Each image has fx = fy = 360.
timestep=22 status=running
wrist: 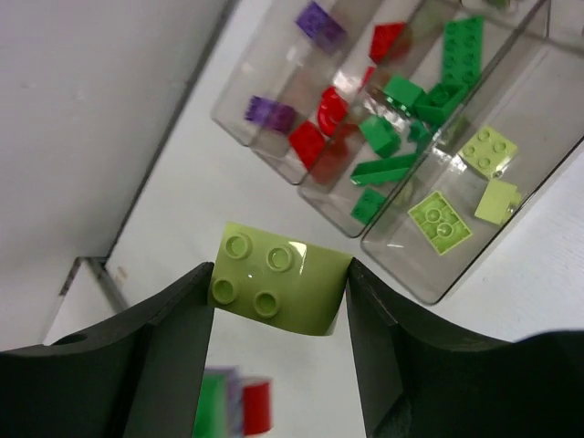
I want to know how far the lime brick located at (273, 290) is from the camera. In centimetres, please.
The lime brick located at (273, 290) sits about 12.8 centimetres away.

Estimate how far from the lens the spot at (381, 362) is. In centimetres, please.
That's 8.6 centimetres.

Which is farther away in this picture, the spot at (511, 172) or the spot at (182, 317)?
The spot at (511, 172) is deeper.

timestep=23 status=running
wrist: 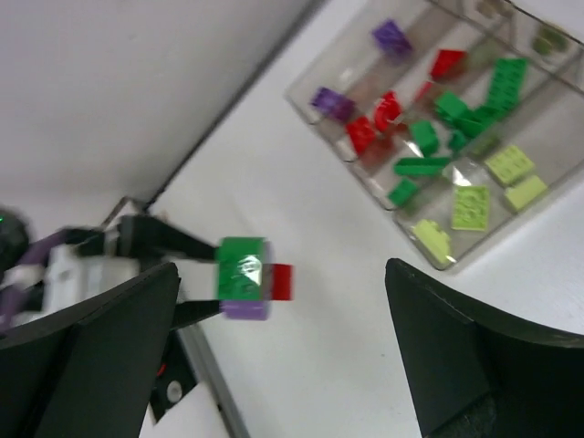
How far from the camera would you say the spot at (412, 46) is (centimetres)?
About 43.6 centimetres from the camera.

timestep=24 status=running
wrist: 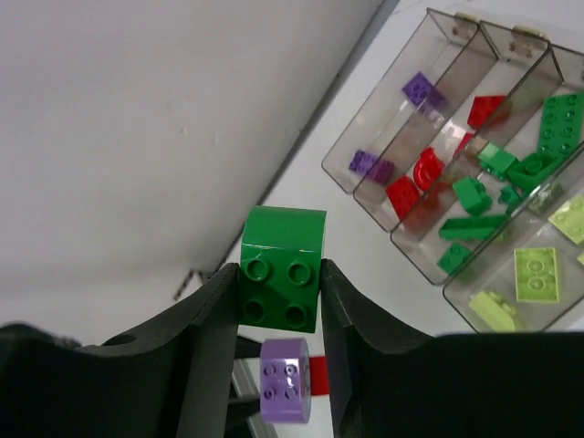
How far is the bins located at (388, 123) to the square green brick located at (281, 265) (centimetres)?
Roughly 41.5 centimetres.

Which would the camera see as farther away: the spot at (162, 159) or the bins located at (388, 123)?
The spot at (162, 159) sits farther back.

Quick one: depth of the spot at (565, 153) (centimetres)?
I'd estimate 32.5 centimetres.

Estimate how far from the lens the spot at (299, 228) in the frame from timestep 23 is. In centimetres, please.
Roughly 50.4 centimetres.

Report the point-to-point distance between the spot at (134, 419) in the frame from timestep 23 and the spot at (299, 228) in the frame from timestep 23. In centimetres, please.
About 40.2 centimetres apart.

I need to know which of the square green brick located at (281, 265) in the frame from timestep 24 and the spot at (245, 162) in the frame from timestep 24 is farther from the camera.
The spot at (245, 162) in the frame from timestep 24 is the more distant one.

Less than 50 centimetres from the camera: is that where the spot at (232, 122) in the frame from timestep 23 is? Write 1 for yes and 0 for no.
0

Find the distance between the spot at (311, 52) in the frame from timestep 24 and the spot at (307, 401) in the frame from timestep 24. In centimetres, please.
It comes to 56.6 centimetres.

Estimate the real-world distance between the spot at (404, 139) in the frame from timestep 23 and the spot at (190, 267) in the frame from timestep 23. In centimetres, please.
Around 39.2 centimetres.

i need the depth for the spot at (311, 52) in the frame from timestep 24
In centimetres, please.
Somewhere near 63.4 centimetres.

